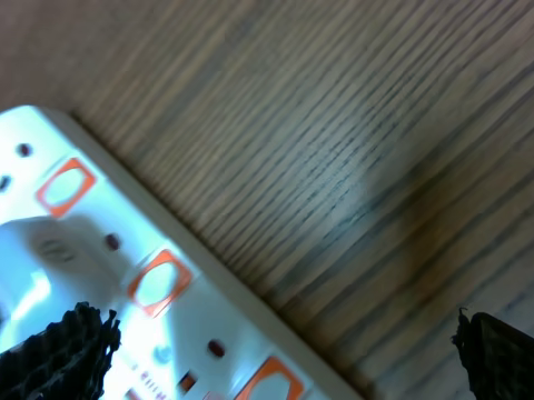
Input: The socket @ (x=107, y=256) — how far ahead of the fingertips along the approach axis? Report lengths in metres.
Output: 0.040 metres
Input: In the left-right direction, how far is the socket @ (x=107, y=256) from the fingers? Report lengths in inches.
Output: left by 2.7 inches
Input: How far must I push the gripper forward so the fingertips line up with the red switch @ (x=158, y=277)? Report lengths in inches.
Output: 1.4 inches
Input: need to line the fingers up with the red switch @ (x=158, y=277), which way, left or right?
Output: left
